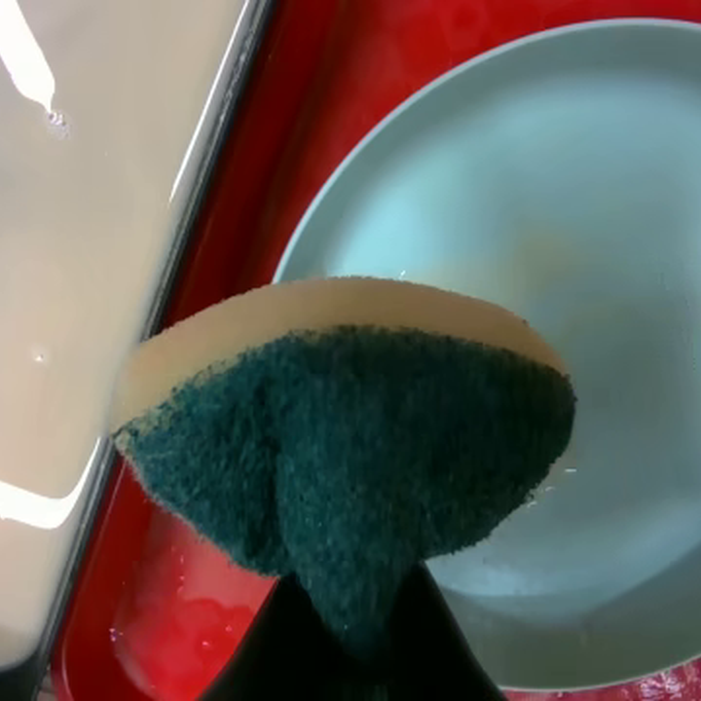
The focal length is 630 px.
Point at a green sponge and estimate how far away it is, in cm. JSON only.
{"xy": [347, 450], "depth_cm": 7.5}
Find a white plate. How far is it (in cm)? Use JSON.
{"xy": [633, 182], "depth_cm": 17.0}
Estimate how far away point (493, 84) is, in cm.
15.6
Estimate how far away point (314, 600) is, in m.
0.078
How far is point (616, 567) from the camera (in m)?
0.201
